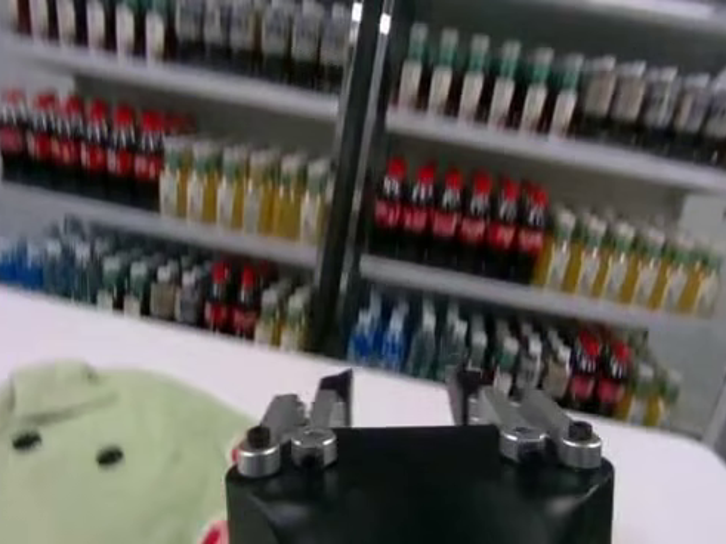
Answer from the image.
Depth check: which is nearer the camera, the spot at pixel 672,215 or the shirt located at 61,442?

The shirt located at 61,442 is the nearer one.

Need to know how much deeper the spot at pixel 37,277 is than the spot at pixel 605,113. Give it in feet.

0.7 feet more distance.

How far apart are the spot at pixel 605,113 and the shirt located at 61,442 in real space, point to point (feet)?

3.9 feet or so.

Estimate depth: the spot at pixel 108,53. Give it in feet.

Somewhere near 4.0 feet.

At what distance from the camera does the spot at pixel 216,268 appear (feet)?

4.3 feet or so.

